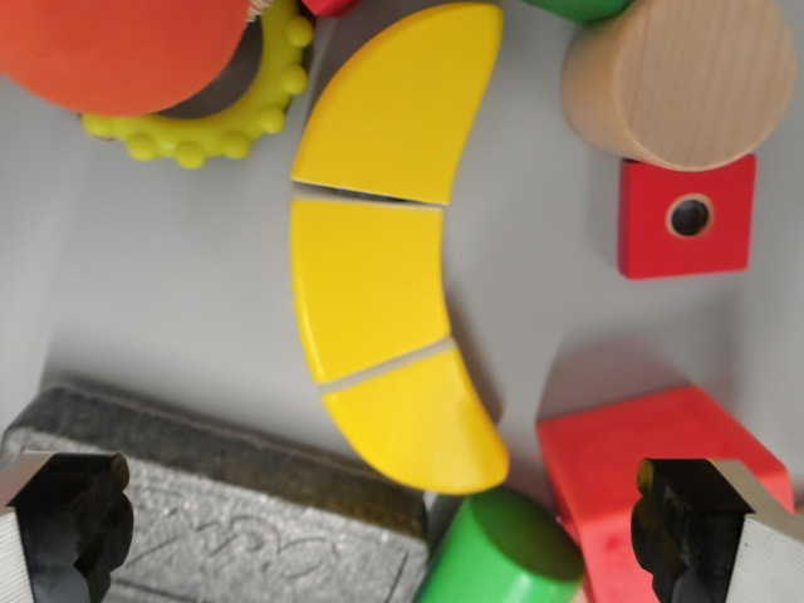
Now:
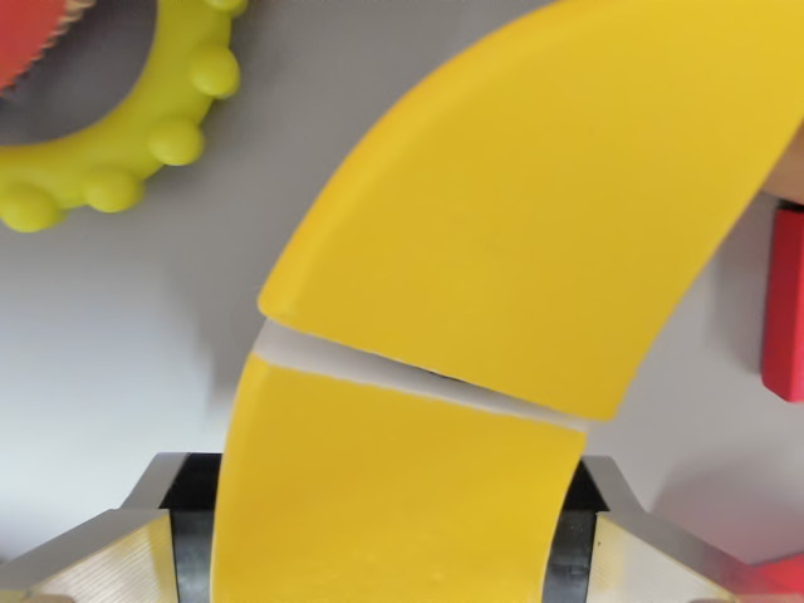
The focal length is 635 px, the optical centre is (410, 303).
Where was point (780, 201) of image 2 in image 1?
[623, 158]
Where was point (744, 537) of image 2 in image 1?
[615, 376]
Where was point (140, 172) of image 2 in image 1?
[251, 137]
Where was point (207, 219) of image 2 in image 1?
[282, 167]
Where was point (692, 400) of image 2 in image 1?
[577, 283]
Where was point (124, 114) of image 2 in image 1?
[245, 103]
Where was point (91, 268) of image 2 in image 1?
[212, 196]
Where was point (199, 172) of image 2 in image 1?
[278, 138]
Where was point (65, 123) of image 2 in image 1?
[202, 109]
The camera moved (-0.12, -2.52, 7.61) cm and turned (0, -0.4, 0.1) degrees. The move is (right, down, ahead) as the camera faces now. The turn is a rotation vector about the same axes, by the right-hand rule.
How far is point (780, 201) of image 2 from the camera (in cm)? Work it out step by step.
In image 1: (623, 158)
Lens distortion: small
With the camera's turn undone = (623, 158) rotated by (0, 0.4, -0.1) degrees = (628, 157)
Shift in x = 628 − 780 = -152 px
Pixels from centre = 628 − 410 = 218 px
Depth = (focal length × move right − pixels from centre × move ahead) ÷ shift = (635 × (-0.12) − 218 × 7.61) ÷ (-152) = (-76.2 − 1658.98) ÷ (-152) = -1735.18 ÷ (-152) = 11.4 cm
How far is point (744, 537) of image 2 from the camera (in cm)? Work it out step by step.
In image 1: (615, 376)
Lens distortion: small
With the camera's turn undone = (615, 376) rotated by (0, 0.4, -0.1) degrees = (620, 376)
Shift in y = 376 − 537 = -161 px
Pixels from centre = 376 − 303 = 73 px
Depth = (focal length × move down − pixels from centre × move ahead) ÷ shift = (635 × (-2.52) − 73 × 7.61) ÷ (-161) = (-1600.2 − 555.53) ÷ (-161) = -2155.73 ÷ (-161) = 13.4 cm
